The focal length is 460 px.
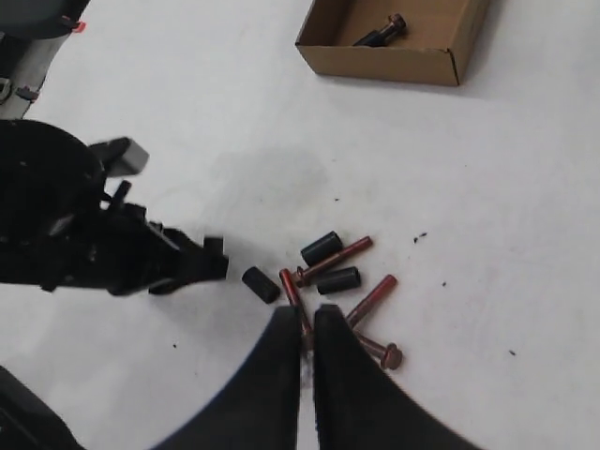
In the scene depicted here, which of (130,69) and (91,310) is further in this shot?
(130,69)

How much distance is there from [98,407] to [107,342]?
2.34 inches

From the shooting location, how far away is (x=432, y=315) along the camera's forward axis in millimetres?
346

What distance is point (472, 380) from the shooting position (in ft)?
1.051

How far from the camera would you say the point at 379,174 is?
0.406 meters

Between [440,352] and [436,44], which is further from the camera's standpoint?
[436,44]

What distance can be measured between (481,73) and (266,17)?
0.863 feet

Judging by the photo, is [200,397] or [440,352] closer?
[440,352]

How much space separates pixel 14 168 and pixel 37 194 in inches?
0.76

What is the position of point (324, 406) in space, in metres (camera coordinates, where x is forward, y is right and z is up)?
(0.095, 0.004, -0.042)

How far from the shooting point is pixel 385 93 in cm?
43.4

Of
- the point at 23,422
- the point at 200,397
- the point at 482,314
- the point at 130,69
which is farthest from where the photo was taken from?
the point at 130,69

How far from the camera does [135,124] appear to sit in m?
0.566

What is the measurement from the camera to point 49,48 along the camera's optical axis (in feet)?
6.855

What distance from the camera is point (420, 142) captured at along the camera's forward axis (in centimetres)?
40.1

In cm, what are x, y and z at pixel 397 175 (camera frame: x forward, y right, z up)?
(39.9, 7.9, 2.4)

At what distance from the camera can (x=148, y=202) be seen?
51.0 centimetres

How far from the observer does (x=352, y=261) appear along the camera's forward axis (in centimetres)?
38.7

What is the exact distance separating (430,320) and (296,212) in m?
0.153

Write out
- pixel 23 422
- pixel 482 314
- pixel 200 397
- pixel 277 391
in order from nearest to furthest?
pixel 277 391, pixel 482 314, pixel 200 397, pixel 23 422

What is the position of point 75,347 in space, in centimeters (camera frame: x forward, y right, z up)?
(47.9, -24.0, -14.9)

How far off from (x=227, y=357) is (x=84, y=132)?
373 mm

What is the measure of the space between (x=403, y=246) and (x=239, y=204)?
0.172 meters
